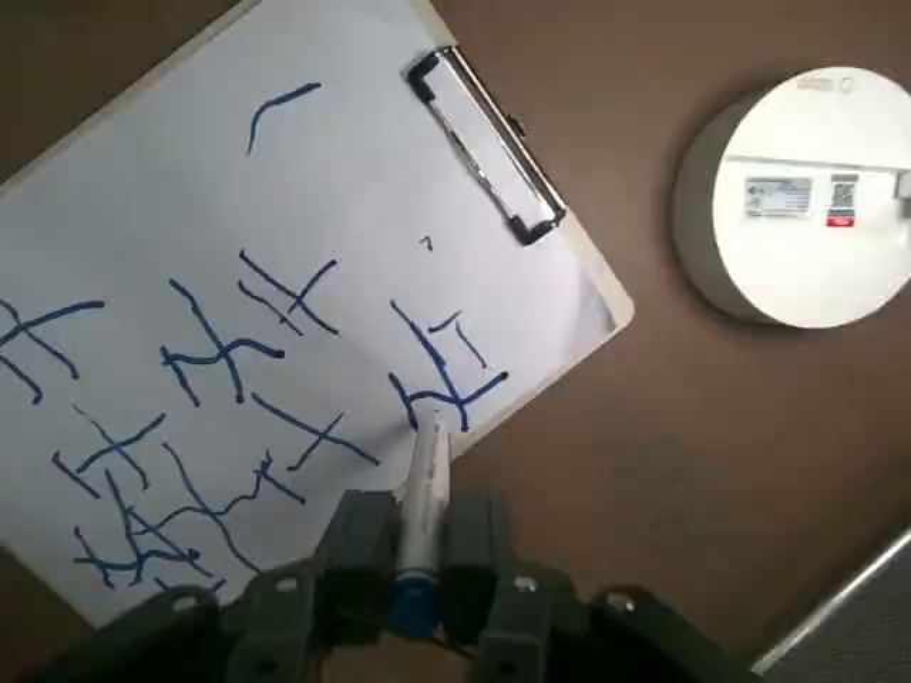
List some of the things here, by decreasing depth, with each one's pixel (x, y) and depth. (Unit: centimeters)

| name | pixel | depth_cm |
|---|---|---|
| round white device | [792, 207] | 25.6 |
| white paper sheet | [227, 295] | 25.2 |

